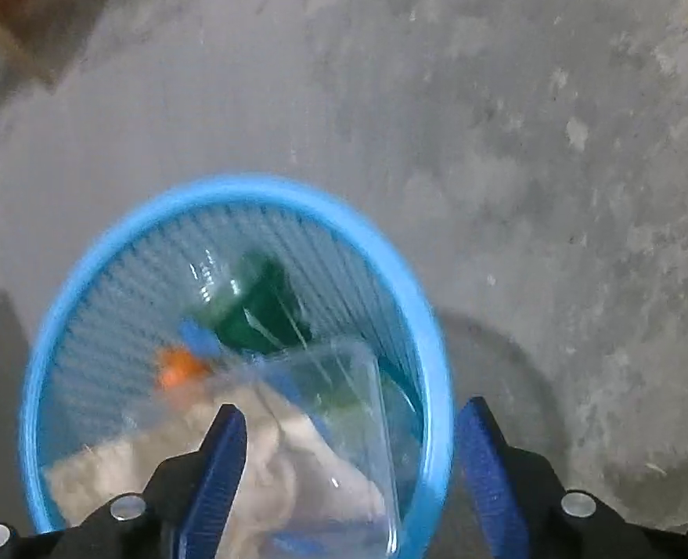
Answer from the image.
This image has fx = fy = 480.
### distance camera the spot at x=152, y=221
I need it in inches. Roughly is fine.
10

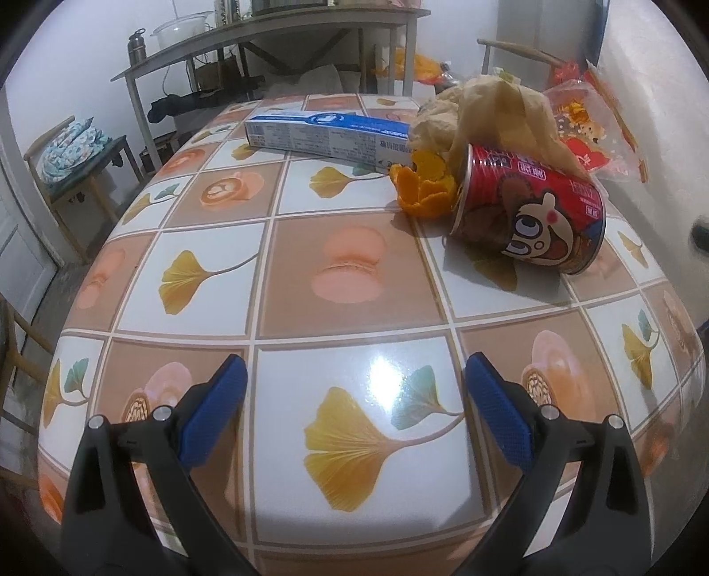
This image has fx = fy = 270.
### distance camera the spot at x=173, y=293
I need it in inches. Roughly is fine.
5

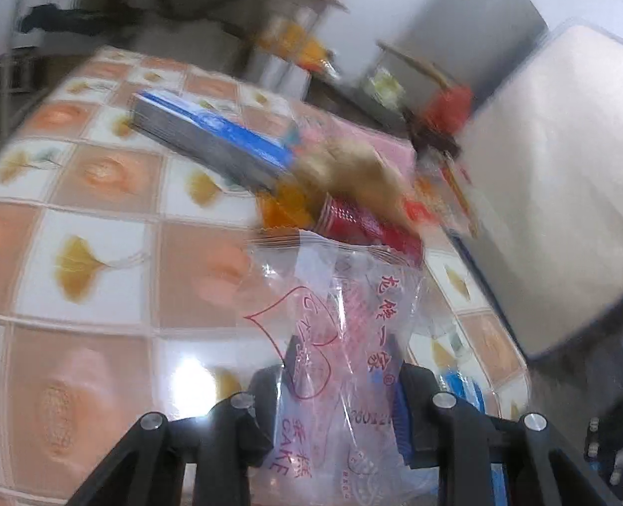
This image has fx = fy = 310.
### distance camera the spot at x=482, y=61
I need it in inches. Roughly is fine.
59

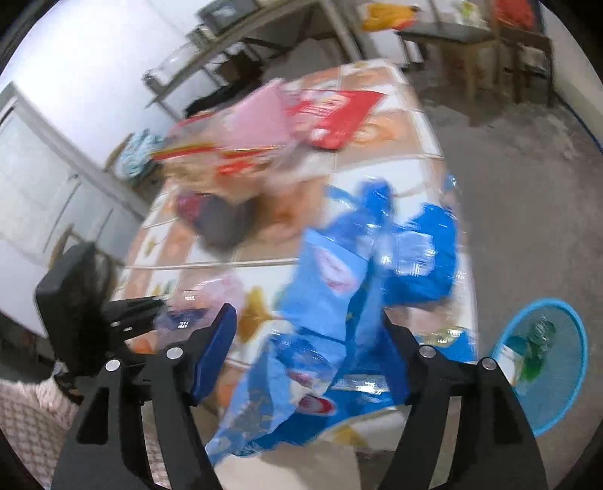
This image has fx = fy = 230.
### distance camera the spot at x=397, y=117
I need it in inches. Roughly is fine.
9

